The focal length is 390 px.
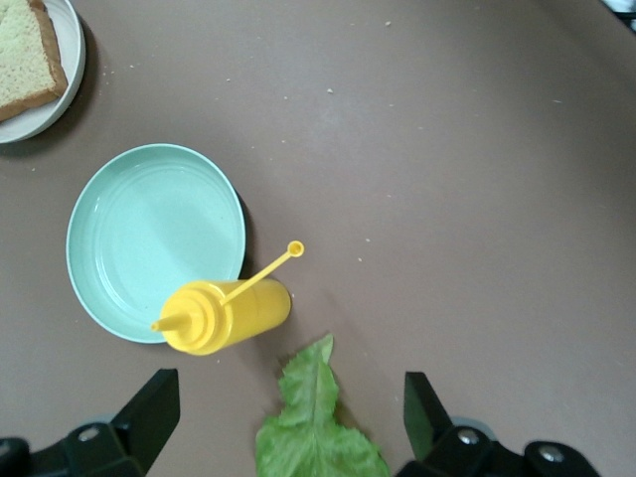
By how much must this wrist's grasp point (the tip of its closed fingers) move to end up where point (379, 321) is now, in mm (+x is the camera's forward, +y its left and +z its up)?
(193, -65, -16)

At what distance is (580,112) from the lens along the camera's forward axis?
339 millimetres

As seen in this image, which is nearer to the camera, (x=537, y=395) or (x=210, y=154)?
(x=537, y=395)

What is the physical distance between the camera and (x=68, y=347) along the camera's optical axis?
418mm

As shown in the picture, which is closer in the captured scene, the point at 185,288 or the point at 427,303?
the point at 185,288

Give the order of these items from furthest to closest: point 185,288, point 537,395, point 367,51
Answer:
point 367,51 > point 537,395 > point 185,288

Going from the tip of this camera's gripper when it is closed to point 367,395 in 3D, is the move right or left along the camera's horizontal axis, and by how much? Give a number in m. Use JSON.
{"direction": "right", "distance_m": 0.054}

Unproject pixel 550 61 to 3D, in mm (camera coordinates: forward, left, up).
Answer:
(348, -210, 164)

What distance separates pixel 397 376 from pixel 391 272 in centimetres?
9.4

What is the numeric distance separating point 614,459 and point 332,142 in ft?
1.194

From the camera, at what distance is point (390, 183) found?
366 mm

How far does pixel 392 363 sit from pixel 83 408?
1.085 ft

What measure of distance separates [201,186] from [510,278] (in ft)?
1.012

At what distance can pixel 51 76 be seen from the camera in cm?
42.7

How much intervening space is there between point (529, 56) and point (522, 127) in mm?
68

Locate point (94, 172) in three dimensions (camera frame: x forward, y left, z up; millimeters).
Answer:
(431, 255, 77)

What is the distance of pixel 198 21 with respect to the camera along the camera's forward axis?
422 mm

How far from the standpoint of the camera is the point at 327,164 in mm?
380

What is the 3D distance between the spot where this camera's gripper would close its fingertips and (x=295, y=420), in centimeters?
21.7

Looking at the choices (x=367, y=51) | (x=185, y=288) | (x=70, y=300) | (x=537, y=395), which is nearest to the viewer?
(x=185, y=288)

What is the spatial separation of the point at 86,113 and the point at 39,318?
0.784ft

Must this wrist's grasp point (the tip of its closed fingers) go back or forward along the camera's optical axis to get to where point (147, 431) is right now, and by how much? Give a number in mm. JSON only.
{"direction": "back", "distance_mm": 42}

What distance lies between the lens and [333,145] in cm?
38.0

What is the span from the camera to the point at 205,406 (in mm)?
382

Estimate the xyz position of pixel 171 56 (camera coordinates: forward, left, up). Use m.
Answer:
(0.425, 0.166, 0.205)

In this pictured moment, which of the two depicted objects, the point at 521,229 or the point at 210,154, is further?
the point at 210,154

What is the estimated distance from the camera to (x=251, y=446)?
36.9 cm
